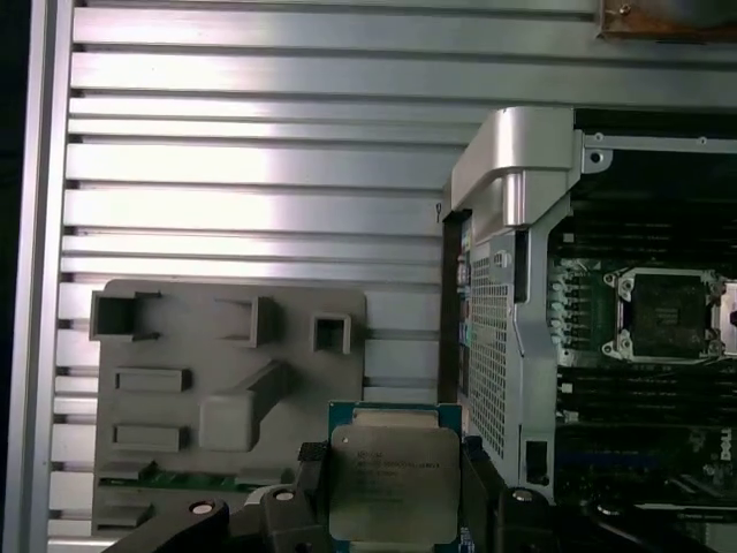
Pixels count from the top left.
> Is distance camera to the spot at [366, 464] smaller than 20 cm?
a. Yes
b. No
a
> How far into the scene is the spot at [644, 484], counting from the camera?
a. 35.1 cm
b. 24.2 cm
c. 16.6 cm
a
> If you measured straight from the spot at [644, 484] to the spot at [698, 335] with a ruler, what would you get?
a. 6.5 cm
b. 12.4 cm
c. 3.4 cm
b
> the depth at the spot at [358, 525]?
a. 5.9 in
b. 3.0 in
a
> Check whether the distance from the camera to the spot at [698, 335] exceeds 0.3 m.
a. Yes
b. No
a
